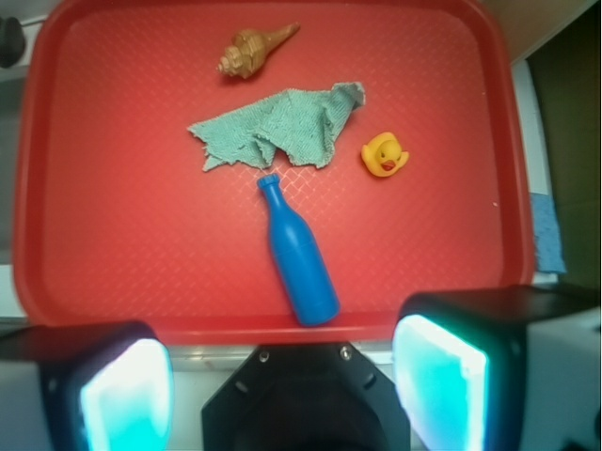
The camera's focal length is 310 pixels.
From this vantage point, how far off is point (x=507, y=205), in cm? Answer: 24.6 cm.
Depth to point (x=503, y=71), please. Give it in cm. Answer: Point (x=503, y=71) sits about 24.9 cm away.
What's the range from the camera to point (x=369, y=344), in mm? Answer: I'd say 236 mm.
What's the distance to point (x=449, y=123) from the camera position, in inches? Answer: 10.0 in or so.
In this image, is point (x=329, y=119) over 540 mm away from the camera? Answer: No
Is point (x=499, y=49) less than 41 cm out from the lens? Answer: Yes
